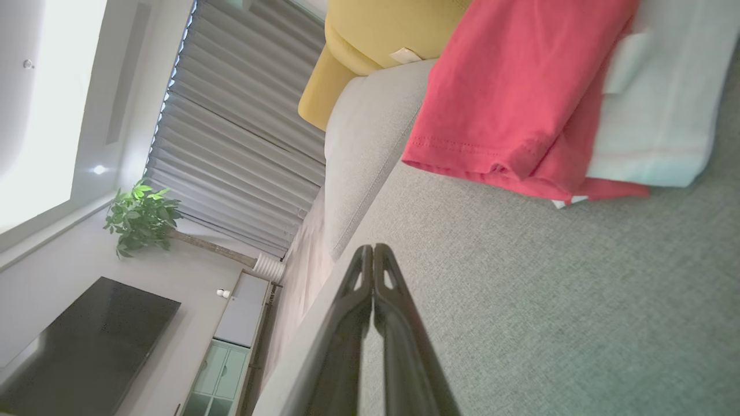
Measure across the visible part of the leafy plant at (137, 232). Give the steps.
True size ≈ 76.4 cm
Edges: (128, 257), (153, 191)
Size in the image = √((153 − 128)² + (257 − 191)²) = 71 px
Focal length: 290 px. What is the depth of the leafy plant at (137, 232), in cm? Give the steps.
Depth = focal length × true size / size in the image = 290 × 76.4 / 71 = 312.1 cm
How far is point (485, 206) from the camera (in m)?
0.204
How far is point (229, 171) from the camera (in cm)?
374.8
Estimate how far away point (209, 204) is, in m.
3.928
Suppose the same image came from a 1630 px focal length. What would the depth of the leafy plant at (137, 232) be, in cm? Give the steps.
Depth = focal length × true size / size in the image = 1630 × 76.4 / 71 = 1754.0 cm
